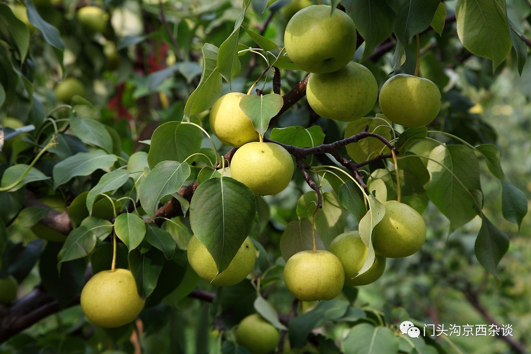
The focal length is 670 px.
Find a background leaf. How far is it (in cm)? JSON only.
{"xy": [205, 84], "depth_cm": 63.2}
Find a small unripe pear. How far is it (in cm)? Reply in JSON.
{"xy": [262, 168], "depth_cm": 58.7}
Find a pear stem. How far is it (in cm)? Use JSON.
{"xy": [397, 176], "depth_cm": 64.8}
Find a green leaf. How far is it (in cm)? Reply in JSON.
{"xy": [222, 217], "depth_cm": 59.3}
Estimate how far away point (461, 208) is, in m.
0.725
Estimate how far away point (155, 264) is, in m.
0.714
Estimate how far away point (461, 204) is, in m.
0.725
